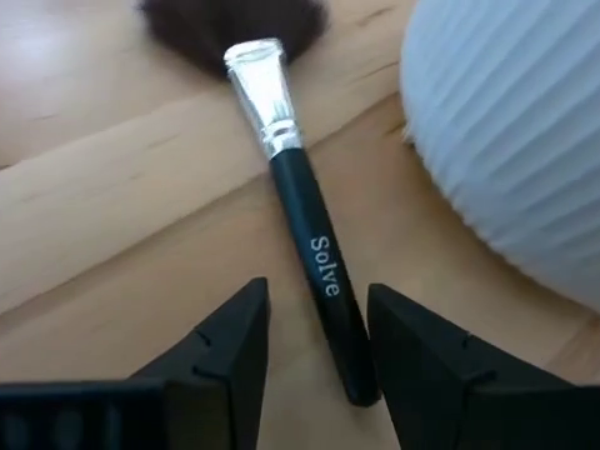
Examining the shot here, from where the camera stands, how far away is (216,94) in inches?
5.27

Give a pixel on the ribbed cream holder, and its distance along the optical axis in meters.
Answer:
[556,150], 0.085 meters

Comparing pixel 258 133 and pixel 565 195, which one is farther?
pixel 258 133

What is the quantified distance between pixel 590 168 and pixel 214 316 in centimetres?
8.1

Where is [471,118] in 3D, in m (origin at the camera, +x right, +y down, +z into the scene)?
(0.041, -0.026, 0.099)

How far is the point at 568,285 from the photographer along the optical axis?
0.108 m

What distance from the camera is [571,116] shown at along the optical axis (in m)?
0.080

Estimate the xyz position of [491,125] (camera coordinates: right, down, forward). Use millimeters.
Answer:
(44, -23, 95)

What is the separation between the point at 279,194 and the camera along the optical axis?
4.67 inches

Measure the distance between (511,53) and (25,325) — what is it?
0.413 feet

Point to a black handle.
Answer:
(300, 213)

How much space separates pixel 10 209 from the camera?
0.105 m

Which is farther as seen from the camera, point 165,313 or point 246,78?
point 246,78

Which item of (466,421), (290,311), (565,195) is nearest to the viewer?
(466,421)

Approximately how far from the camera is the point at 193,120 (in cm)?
12.8

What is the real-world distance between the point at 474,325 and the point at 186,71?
122 millimetres

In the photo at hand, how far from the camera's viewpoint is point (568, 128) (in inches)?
3.19

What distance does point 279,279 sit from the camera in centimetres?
11.4

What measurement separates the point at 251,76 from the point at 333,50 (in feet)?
0.135
